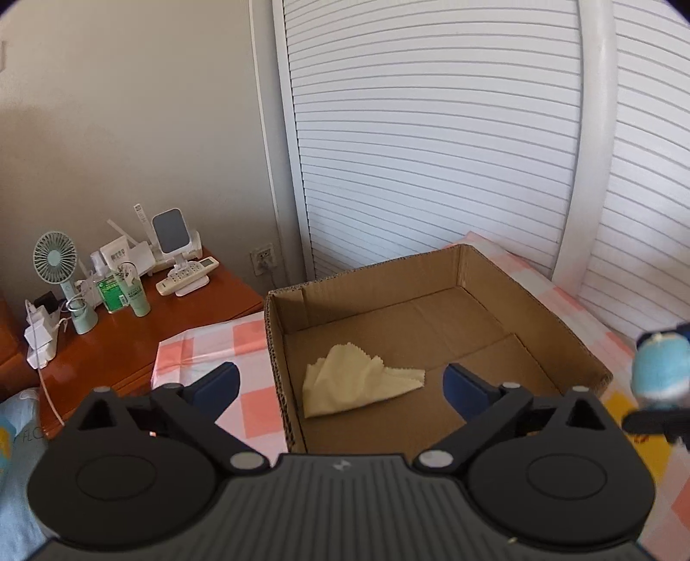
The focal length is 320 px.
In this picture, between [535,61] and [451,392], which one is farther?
[535,61]

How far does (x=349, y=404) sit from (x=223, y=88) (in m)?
0.80

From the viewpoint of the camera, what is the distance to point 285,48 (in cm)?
65.9

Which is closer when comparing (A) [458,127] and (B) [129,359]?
(B) [129,359]

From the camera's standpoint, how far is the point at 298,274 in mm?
1096

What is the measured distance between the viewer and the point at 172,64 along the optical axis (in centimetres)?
55.7

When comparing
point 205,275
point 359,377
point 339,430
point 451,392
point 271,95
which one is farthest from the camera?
point 271,95

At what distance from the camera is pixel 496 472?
48 millimetres

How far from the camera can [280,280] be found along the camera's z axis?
3.496 feet

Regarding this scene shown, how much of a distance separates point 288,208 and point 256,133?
253mm

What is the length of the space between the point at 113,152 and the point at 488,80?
0.78m

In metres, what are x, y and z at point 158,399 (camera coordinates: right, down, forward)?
(-0.054, 0.033, 0.080)

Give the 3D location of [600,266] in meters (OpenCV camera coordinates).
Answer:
(0.372, -0.031, 0.349)

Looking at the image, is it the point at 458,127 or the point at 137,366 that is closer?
the point at 137,366

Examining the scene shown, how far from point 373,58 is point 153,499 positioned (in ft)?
2.24

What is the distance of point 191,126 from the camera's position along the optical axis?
672mm

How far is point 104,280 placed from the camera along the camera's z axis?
1.620ft

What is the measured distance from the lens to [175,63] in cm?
55.9

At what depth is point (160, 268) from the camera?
2.075 ft

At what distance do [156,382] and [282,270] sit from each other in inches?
29.53

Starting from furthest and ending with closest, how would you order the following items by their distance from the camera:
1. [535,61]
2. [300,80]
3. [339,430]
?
[300,80] > [535,61] > [339,430]

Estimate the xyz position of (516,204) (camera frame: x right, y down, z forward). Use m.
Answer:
(0.285, -0.136, 0.455)

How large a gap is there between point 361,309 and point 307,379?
12.2 centimetres
